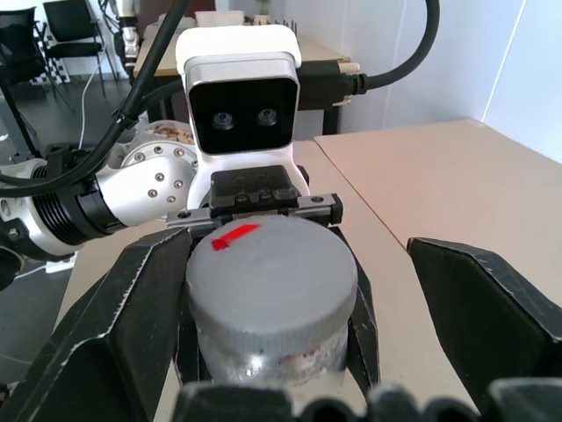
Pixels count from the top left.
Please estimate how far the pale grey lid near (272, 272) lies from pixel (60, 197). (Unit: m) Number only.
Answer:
0.177
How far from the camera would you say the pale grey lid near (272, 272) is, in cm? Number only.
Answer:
9.2
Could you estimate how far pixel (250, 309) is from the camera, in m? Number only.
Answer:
0.081
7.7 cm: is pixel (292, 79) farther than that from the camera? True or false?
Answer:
True.
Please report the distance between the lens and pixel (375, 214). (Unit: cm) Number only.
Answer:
49.2
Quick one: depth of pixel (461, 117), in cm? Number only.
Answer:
80.1
